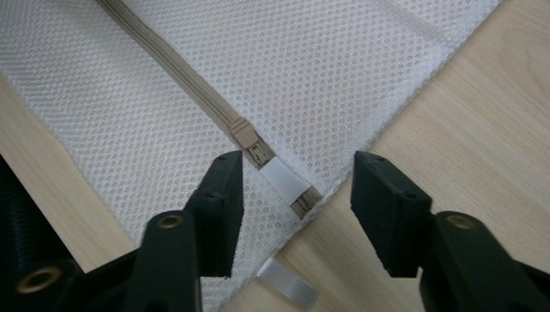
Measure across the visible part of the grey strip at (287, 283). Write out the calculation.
Actual span: about 1.2 cm
Opposite edges: (281, 294), (295, 273)
Span in the image = sqrt((295 - 281)^2 + (294 - 273)^2) = 25 px
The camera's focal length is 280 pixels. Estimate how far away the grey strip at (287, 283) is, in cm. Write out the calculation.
Distance from the camera = focal length * actual span / span in the image = 280 * 1.2 / 25 = 13.4 cm
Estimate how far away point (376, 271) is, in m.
0.14
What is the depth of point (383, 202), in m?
0.08
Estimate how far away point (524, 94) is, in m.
0.15
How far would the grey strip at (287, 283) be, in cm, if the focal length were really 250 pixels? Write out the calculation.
Distance from the camera = focal length * actual span / span in the image = 250 * 1.2 / 25 = 12.0 cm
